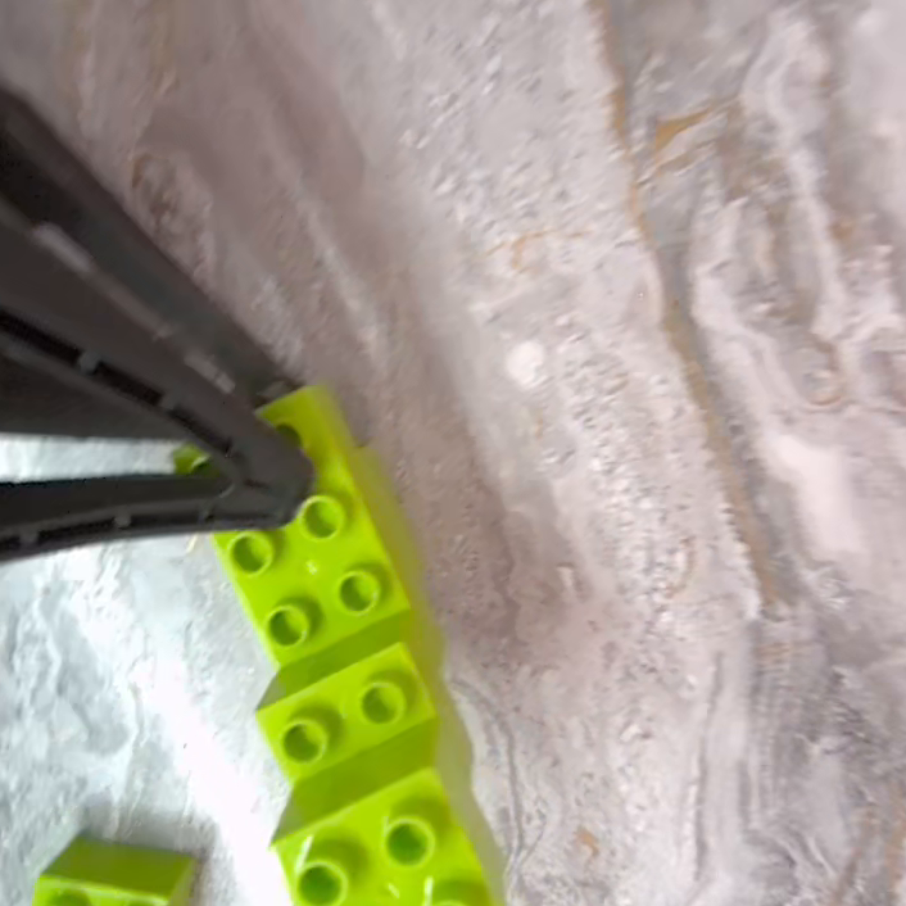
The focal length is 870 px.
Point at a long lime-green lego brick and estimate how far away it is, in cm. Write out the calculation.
Pixel: (384, 837)
Opposite edges: (298, 905), (481, 819)
Size in pixels = sqrt((481 - 298)^2 + (905 - 819)^2) = 202 px
Actual size ≈ 3.3 cm
Distance from the camera = focal length * actual size / size in pixels = 870 * 3.3 / 202 = 14.2 cm
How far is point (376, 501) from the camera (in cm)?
19.7
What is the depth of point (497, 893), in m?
0.156
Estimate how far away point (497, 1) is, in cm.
20.8
